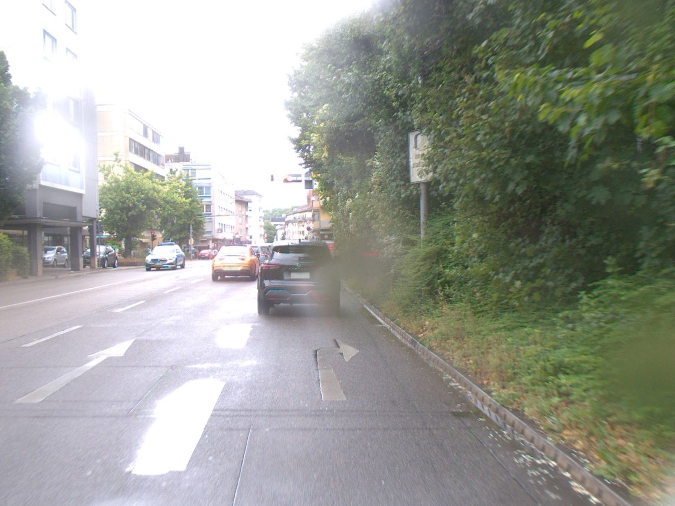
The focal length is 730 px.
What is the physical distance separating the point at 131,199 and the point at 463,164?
2201 inches

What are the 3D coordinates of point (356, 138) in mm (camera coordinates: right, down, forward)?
(483, -2789, 18639)

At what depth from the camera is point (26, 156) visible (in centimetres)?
3493

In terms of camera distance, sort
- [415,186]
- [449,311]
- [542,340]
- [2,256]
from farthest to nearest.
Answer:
1. [2,256]
2. [415,186]
3. [449,311]
4. [542,340]

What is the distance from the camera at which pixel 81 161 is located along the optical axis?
4566cm

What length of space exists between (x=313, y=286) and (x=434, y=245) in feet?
11.7

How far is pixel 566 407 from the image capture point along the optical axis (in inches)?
240

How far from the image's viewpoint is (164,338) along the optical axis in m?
12.2

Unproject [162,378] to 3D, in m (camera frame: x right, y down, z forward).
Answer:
(-2.05, 1.39, 8.54)

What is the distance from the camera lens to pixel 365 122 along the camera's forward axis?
15908mm

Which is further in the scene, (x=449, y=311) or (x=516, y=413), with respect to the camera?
(x=449, y=311)

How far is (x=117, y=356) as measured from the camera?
33.1 ft

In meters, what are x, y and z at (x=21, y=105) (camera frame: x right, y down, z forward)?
(-15.61, -6.97, 35.88)

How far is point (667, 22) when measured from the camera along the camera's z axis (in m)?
4.49

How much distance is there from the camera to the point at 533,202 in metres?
8.83

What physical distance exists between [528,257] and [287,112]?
91.4ft

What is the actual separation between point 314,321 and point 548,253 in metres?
7.85

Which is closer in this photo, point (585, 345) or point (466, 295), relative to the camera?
point (585, 345)

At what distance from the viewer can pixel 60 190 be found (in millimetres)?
42302

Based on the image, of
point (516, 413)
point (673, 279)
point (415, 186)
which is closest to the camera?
point (673, 279)

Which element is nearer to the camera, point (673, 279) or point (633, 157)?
point (673, 279)

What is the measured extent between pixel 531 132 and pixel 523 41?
1117 millimetres

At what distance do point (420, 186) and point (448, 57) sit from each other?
14.5 feet
